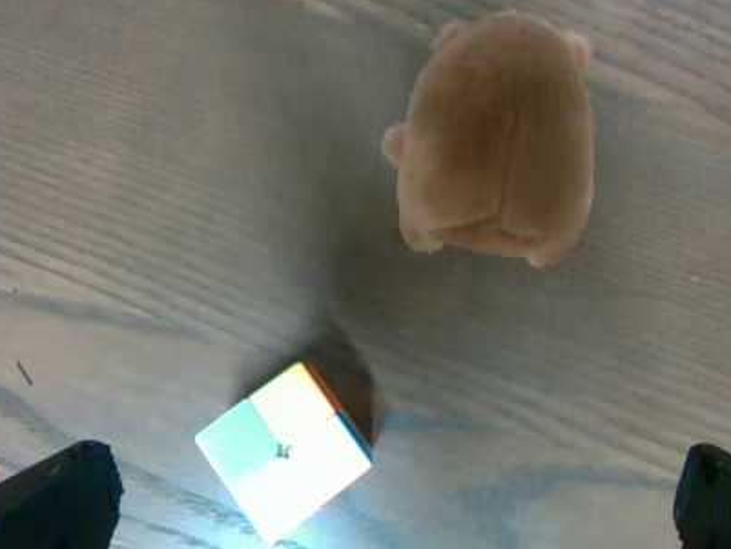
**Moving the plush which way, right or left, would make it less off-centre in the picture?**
left

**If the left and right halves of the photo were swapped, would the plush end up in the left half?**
yes

